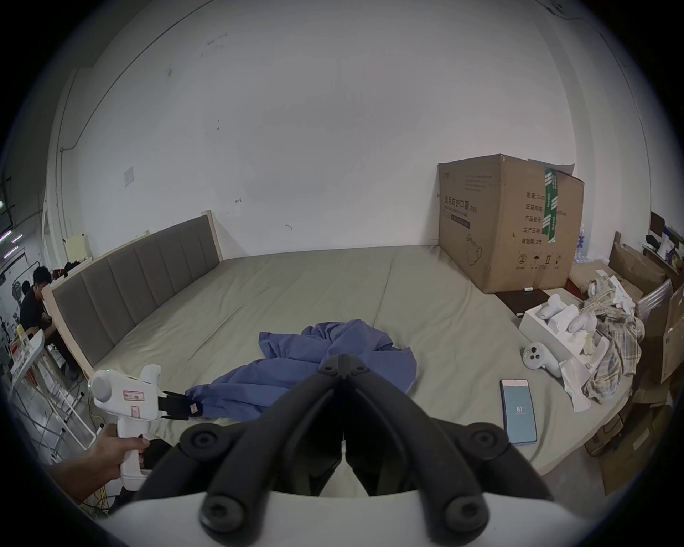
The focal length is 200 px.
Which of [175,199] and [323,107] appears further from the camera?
[175,199]

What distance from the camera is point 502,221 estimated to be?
515mm

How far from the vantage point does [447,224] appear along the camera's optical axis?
0.987m

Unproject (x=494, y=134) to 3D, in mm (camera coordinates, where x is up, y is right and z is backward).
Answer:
(864, 942, -810)

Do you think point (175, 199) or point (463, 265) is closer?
point (463, 265)

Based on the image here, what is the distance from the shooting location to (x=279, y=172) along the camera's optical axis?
3.529 feet

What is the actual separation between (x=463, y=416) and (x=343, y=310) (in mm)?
452

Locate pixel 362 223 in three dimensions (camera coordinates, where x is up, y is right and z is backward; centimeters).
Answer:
(29.6, 12.4, -116.9)

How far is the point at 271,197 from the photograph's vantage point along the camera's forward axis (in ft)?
3.750

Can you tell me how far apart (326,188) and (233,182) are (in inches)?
24.77

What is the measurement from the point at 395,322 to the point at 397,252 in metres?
0.602

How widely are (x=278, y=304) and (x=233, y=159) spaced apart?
3.376 ft

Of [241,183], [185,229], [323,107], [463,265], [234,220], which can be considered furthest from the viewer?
[234,220]

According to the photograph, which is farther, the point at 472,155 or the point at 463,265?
the point at 472,155

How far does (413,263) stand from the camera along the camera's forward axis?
36.28 inches

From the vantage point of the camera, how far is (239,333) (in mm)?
554

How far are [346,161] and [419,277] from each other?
0.748m

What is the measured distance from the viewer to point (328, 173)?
106.3cm

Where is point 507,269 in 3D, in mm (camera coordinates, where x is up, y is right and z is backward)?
(17, 602, -576)

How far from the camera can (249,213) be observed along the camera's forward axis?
1197 millimetres

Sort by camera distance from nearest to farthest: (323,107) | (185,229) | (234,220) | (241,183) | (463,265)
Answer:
(463,265), (323,107), (185,229), (241,183), (234,220)

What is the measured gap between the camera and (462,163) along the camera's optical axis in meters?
0.694

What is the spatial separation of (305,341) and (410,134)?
3.767ft
